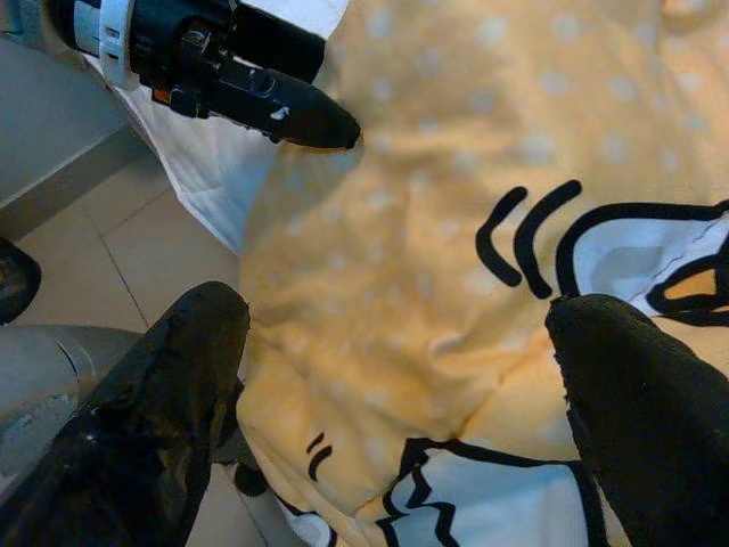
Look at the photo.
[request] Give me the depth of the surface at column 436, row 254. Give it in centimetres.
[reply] 19.2
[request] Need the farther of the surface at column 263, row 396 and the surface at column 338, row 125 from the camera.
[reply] surface at column 263, row 396
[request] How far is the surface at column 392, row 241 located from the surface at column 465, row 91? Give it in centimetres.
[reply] 7.6
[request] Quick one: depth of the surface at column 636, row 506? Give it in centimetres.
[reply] 7.3
